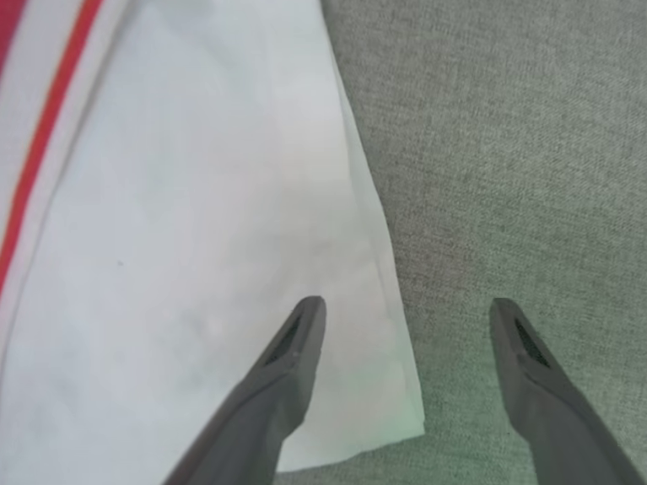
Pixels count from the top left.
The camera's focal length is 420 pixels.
**At what distance from the camera does the surface at 181,408 appear, in cm?**
About 13.5 centimeters.

**Please verify whether the lens is less than 25 centimeters from the surface at 511,33. Answer yes or no.**
Yes

**If you measured straight from the surface at 181,408 to the surface at 185,12 with a ruler, what would you get, in cm?**
They're about 12.4 centimeters apart.

**Is the surface at 326,462 less than 20 centimeters away from where the picture was taken? Answer yes or no.**
Yes

**Depth reading at the surface at 59,320, in cm?**
Roughly 13.6 centimeters.

**What's the range from the camera to the surface at 185,12, in cm?**
It's 14.0 centimeters away.

